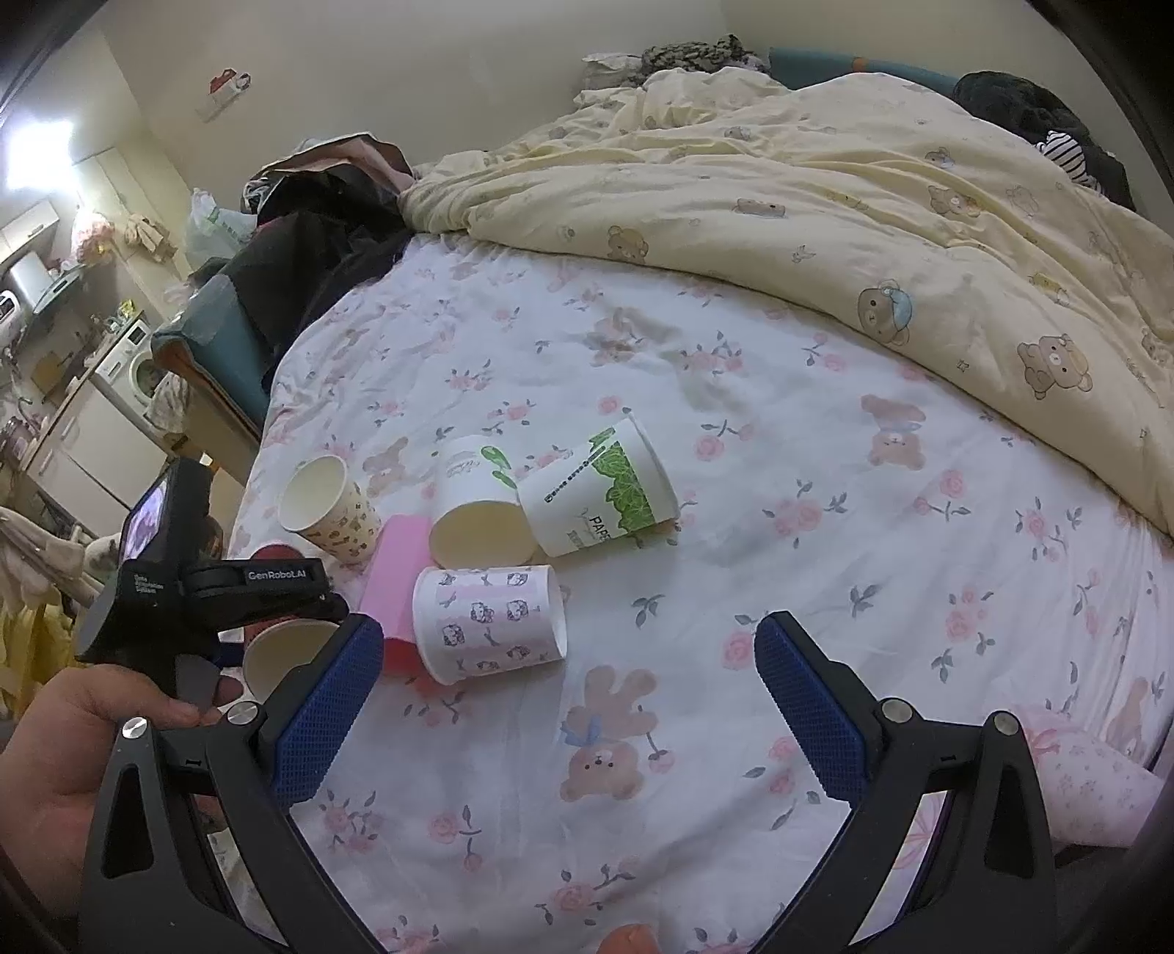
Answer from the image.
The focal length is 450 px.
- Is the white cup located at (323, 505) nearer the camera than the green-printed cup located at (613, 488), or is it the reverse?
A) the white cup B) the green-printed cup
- B
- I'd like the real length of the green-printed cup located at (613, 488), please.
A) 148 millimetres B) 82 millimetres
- B
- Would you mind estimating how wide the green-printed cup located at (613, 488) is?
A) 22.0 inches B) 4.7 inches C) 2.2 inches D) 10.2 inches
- C
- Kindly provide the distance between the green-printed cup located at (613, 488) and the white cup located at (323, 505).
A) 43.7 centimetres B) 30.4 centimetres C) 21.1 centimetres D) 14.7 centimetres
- C
